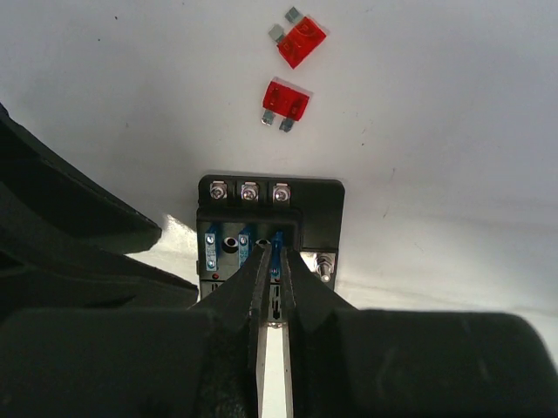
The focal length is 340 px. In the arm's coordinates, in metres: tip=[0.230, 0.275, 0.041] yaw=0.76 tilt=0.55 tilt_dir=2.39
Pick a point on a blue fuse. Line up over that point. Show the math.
Blue fuse: at (277, 239)
Going straight down, the gripper lands at: (269, 248)
Gap right in the picture ~ 0.004 m
Gap up in the picture ~ 0.004 m
Picture right, in the arm's axes = (cos(yaw), sin(yaw)) = (cos(0.76), sin(0.76)) = (0.725, 0.689)
Picture up, in the arm's axes = (-sin(yaw), cos(yaw)) = (-0.689, 0.725)
Move = gap right * picture right + gap up * picture up = 0.004 * (0.725, 0.689) + 0.004 * (-0.689, 0.725) = (0.000, 0.006) m
New position = tip + move = (0.230, 0.275) + (0.000, 0.006) = (0.230, 0.281) m
Distance to move = sqrt(0.000**2 + 0.006**2) = 0.006 m
Already lined up (within 0.02 m)? 0.006 < 0.02, so yes
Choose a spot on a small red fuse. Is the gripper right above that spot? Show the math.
Small red fuse: at (305, 37)
Going straight down, the gripper lands at: (269, 248)
Gap right in the picture ~ 0.015 m
Gap up in the picture ~ 0.089 m
Picture right, in the arm's axes = (cos(yaw), sin(yaw)) = (cos(0.76), sin(0.76)) = (0.725, 0.689)
Picture up, in the arm's axes = (-sin(yaw), cos(yaw)) = (-0.689, 0.725)
Move = gap right * picture right + gap up * picture up = 0.015 * (0.725, 0.689) + 0.089 * (-0.689, 0.725) = (-0.050, 0.075) m
New position = tip + move = (0.230, 0.275) + (-0.050, 0.075) = (0.180, 0.350) m
Distance to move = sqrt((-0.050)**2 + 0.075**2) = 0.090 m
Lined up (within 0.02 m)? 0.090 >= 0.02, so no
